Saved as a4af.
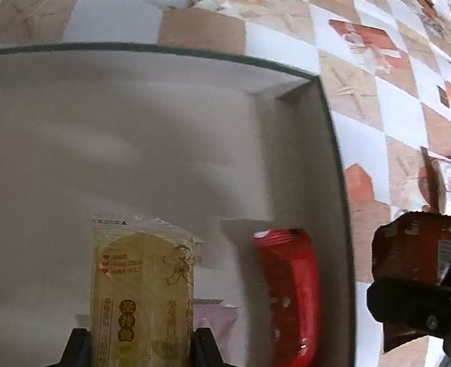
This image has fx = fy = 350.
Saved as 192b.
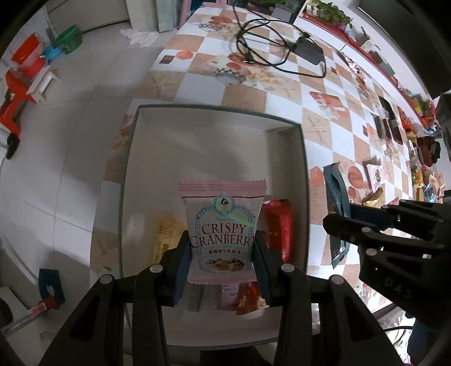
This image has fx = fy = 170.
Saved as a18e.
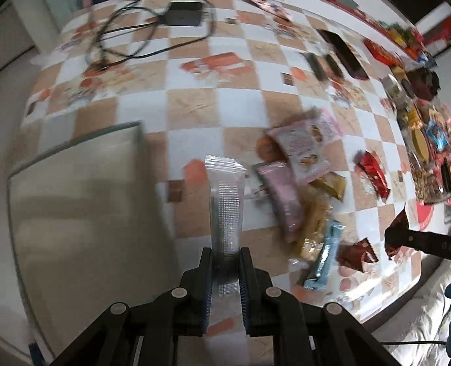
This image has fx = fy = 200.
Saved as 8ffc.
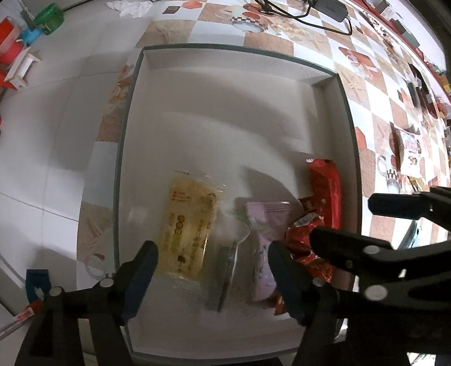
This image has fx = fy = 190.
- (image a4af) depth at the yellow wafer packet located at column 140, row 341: 0.106 m
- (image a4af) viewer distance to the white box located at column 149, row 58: 0.201 m
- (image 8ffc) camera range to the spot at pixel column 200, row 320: 0.151 m
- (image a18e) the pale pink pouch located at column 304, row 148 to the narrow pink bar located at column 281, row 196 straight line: 0.071 m
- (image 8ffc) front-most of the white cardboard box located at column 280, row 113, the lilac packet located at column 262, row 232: the lilac packet
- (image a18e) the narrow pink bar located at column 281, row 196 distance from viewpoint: 0.241 m
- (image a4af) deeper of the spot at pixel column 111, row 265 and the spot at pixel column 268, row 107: the spot at pixel column 268, row 107
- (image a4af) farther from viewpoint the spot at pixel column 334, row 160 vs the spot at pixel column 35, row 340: the spot at pixel column 334, row 160
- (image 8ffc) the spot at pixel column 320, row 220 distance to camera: 0.149 m
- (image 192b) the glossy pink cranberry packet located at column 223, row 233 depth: 0.109 m
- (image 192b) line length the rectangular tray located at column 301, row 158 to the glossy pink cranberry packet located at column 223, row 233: 0.156 m
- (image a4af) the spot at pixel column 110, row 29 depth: 0.229 m
